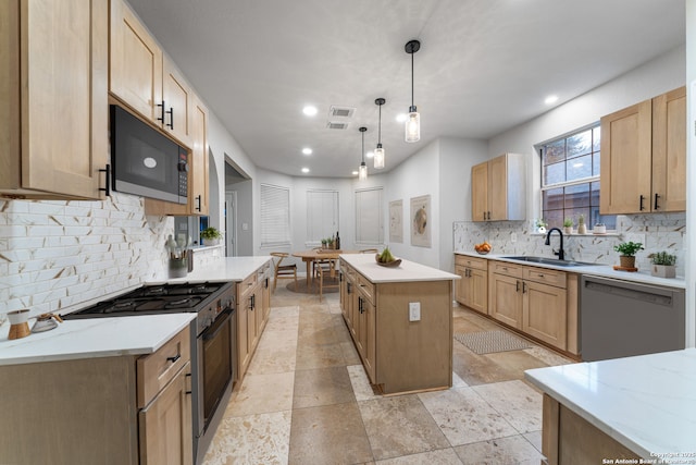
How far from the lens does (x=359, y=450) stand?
152 centimetres

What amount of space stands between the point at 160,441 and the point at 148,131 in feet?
4.82

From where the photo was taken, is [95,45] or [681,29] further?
[681,29]

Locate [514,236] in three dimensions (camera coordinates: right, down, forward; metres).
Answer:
(2.42, 0.06, 3.84)

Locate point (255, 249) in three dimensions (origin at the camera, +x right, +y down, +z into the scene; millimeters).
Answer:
(-1953, 365, 5551)

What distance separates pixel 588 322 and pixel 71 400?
136 inches

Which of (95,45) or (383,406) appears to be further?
(383,406)

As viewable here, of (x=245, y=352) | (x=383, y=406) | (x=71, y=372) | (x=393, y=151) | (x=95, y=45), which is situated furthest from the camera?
(x=393, y=151)

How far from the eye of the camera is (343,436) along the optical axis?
1.62 meters

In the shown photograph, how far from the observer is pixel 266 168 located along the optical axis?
6.12m

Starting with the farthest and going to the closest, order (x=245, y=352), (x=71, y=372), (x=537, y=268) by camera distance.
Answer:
(x=537, y=268), (x=245, y=352), (x=71, y=372)

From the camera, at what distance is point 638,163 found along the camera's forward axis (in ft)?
7.32

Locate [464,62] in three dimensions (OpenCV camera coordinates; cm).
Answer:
(103, -149, 232)

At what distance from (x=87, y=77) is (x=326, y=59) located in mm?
1708

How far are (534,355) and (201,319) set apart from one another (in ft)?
9.88

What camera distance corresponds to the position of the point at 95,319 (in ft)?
4.01

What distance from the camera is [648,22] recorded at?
190 centimetres

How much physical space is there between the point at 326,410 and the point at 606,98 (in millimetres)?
3910

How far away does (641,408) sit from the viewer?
1.79 ft

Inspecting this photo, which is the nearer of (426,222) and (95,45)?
(95,45)

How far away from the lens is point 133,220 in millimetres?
1868

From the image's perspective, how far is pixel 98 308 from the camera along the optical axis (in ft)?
4.52

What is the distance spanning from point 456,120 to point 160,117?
3.37 meters
